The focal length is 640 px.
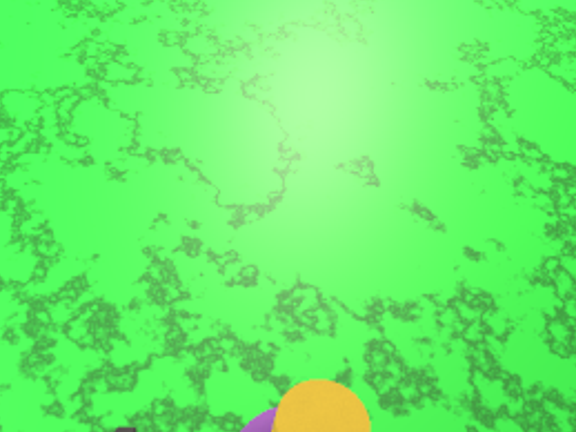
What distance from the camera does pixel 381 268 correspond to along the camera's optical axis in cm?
44.3

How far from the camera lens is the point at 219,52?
1.882ft

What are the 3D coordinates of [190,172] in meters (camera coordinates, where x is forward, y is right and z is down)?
(0.477, -0.073, -0.032)

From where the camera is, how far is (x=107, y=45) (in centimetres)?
56.0

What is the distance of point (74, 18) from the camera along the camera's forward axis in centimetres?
57.8

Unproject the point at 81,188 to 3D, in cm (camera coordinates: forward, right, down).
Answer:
(45.4, -14.7, -1.9)

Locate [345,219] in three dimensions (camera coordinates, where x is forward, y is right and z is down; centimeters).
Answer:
(46.7, 4.1, 0.3)

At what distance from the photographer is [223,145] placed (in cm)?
50.0

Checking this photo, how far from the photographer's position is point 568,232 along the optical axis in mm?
487

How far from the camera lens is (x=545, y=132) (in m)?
0.559

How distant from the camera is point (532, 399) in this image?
0.393m

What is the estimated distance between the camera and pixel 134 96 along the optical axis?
523 mm
